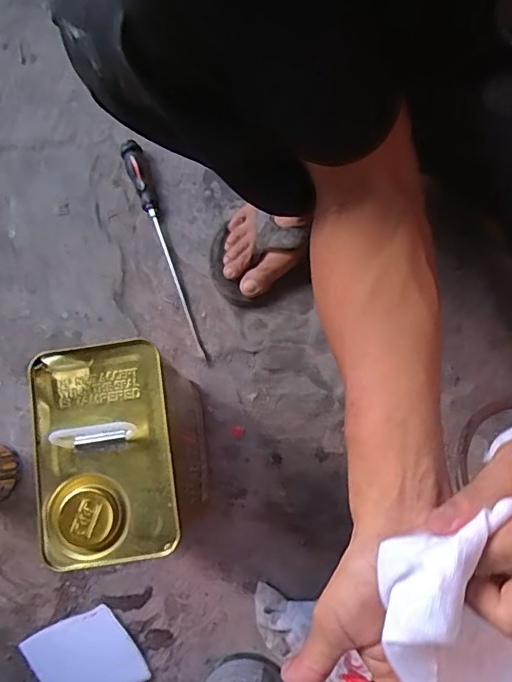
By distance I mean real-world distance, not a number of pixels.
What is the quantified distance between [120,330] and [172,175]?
22.2 cm

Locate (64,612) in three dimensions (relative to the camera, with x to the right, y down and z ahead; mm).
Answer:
(-221, 313, 624)

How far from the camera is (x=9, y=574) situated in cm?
62.7

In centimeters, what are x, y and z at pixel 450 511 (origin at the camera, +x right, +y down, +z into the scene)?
(10.6, 9.3, 29.5)

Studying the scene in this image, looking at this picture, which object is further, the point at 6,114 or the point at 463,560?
the point at 6,114

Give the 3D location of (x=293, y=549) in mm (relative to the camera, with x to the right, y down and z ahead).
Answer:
(43, 238, 617)

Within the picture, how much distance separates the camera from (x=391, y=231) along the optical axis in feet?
1.20

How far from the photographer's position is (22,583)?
2.052 ft

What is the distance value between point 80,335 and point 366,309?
444 mm

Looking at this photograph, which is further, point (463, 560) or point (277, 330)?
point (277, 330)

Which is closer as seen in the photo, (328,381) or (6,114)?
(328,381)

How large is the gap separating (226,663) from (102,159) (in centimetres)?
64.5

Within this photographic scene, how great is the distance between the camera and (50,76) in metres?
0.76

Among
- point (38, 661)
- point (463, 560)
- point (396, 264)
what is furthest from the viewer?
point (38, 661)

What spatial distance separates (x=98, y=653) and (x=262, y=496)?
251 mm

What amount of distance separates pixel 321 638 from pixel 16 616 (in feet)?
1.51

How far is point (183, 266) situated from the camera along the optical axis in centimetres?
70.4

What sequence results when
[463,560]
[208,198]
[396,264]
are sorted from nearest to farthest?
1. [463,560]
2. [396,264]
3. [208,198]

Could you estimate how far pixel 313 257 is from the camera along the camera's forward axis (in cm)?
39.5

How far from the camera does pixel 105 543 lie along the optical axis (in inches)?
15.90

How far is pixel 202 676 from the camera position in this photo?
60.7cm

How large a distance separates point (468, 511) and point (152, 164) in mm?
598

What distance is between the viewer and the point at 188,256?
0.71 meters
